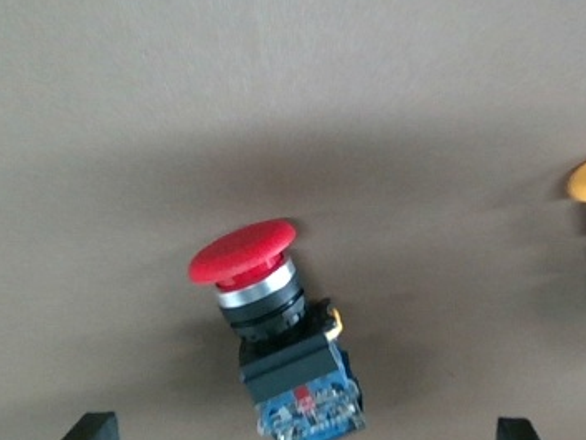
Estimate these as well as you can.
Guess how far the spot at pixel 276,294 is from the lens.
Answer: It's about 22.3 centimeters away.
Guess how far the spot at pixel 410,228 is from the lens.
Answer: It's about 23.8 centimeters away.
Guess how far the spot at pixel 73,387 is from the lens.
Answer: It's about 25.6 centimeters away.
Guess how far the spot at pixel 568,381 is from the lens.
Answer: It's about 25.0 centimeters away.
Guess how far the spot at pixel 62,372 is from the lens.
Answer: It's about 25.5 centimeters away.
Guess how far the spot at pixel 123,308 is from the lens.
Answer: It's about 24.9 centimeters away.
